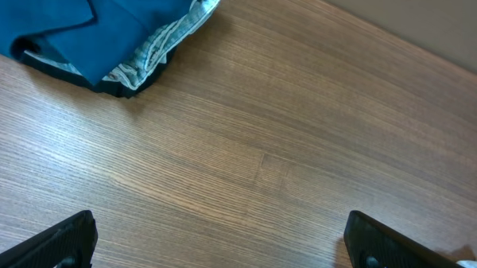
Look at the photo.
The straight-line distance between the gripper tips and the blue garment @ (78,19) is 0.22 metres.
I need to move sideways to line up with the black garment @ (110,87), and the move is 0.13 metres left.
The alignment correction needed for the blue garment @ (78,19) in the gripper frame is 0.12 metres left and 0.06 metres up.
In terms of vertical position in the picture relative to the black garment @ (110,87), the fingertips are further down.
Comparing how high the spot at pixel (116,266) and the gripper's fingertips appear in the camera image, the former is lower.
